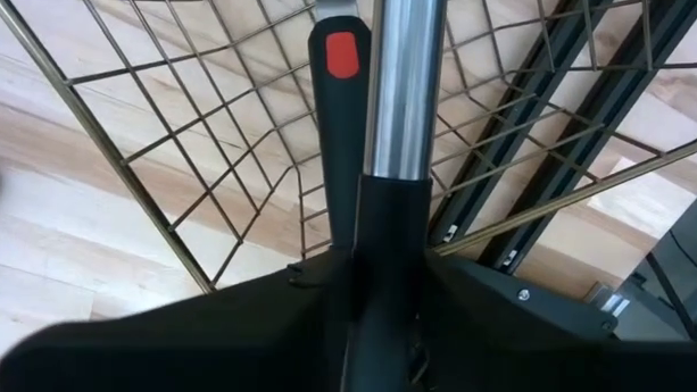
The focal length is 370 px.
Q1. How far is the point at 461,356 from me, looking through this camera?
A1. ~0.070 meters

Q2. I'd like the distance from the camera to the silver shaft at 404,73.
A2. ~0.081 meters

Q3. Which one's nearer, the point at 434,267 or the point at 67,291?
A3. The point at 434,267

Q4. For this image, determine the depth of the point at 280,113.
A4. ~0.248 meters

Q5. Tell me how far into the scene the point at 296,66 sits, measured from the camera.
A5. ~0.238 meters

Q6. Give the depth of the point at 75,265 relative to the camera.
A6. ~0.276 meters

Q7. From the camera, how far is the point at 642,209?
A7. ~0.300 meters

